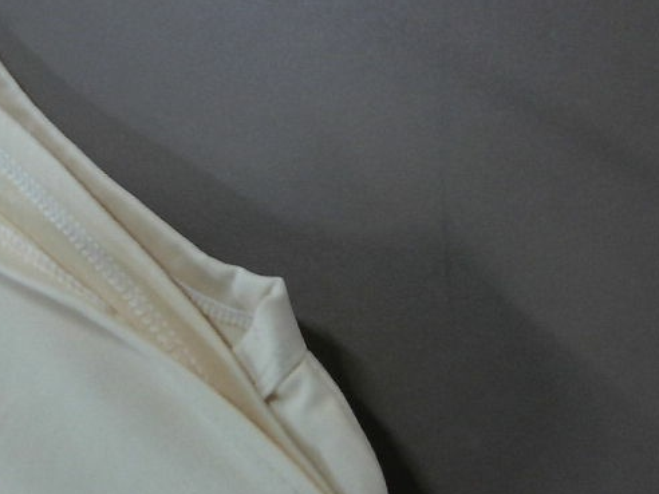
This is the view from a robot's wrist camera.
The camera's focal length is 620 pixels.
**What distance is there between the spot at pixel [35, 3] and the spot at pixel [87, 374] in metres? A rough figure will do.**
0.14

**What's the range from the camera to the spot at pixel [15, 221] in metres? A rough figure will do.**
0.20

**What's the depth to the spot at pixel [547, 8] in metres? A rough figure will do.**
0.18

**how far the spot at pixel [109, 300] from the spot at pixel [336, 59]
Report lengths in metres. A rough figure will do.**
0.10

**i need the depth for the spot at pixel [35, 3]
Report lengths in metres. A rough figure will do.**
0.22

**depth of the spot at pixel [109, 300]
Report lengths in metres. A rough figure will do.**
0.19

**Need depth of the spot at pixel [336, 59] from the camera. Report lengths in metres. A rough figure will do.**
0.19

